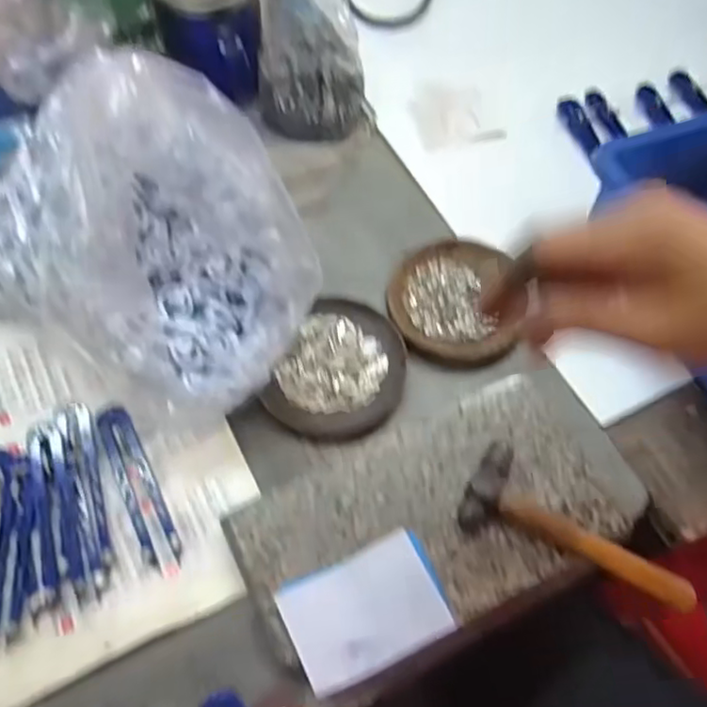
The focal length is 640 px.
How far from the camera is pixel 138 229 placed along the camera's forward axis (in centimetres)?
47.6

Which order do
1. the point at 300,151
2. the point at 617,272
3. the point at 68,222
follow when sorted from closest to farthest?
the point at 617,272 → the point at 68,222 → the point at 300,151

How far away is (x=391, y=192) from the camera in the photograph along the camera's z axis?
593mm

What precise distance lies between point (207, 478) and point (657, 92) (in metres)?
0.590

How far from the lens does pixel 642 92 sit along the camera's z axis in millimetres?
674

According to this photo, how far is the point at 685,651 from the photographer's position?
0.837 metres

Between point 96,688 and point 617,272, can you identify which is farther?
point 96,688

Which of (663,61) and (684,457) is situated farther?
(663,61)

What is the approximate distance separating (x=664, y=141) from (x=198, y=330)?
0.392 m

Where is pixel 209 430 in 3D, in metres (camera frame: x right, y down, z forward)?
(-0.107, 0.058, 0.473)

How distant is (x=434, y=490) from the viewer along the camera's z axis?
430mm

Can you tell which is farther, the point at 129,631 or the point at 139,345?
the point at 139,345

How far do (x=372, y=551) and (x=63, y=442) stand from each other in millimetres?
231

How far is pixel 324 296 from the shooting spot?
0.530 metres

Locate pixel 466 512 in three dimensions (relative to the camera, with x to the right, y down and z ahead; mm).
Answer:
(73, 104, 408)

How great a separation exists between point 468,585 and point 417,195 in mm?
350

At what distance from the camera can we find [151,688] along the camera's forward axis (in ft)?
1.260

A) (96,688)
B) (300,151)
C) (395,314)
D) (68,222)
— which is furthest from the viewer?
(300,151)

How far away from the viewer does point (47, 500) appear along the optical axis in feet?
1.420

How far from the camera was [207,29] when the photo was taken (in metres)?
0.553

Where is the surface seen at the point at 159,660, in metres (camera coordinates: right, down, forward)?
(-0.122, 0.193, 0.390)

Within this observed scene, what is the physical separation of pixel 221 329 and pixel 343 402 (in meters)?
0.105

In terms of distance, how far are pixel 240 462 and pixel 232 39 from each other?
35.2 centimetres
